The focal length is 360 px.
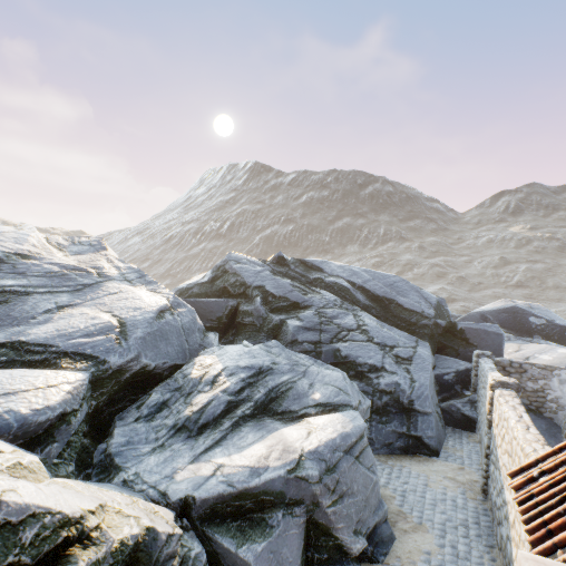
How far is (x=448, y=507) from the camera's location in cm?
884

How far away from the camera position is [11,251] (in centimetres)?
1170

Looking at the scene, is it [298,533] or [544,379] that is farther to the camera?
[544,379]

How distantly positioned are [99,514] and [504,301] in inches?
1035

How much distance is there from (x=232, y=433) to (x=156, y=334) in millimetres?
3696

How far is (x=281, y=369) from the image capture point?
10.6m

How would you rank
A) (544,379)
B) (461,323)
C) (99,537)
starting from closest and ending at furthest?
(99,537), (544,379), (461,323)

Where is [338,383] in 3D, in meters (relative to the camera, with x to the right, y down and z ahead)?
(1.58, 2.92, 10.09)

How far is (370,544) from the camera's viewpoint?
275 inches

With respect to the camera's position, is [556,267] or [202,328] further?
[556,267]

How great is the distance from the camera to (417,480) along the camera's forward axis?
10.1m

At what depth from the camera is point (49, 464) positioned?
19.6 feet

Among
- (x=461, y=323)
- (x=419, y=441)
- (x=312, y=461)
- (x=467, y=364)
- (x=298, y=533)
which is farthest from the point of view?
(x=461, y=323)

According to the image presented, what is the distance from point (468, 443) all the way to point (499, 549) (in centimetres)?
629

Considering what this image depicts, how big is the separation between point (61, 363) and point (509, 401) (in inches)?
406

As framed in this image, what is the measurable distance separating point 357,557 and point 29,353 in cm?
814

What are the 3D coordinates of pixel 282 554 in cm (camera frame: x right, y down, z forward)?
(-1, 457, 579)

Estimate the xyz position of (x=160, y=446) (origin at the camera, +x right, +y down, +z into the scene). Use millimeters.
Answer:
(-2716, 3659, 7810)

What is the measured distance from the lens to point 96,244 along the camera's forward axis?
604 inches

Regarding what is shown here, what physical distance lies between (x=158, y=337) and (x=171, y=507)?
4841 mm

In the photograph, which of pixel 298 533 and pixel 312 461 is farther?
pixel 312 461

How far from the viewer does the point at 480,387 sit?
1360cm

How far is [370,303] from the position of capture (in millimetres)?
17850
